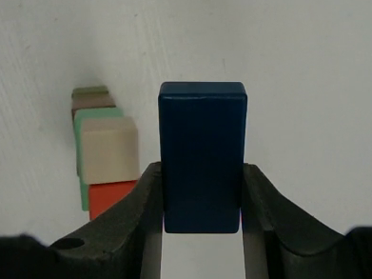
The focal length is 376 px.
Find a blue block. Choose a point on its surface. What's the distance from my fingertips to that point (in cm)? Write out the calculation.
Where the fingertips would meet: at (206, 162), depth ≈ 14.9 cm
Blue block: at (203, 121), depth ≈ 12.7 cm
Forward = object depth - fingertip depth = 12.7 - 14.9 = -2.2 cm
Right of the fingertips ≈ -0.1 cm
Down from the fingertips ≈ -1.7 cm
Distance = √(forward² + right² + down²) = √((-2.2)² + (-0.1)² + (-1.7)²) = 2.8 cm
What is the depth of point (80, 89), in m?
0.33
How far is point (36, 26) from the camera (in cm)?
30.4
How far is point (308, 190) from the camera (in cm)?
42.7
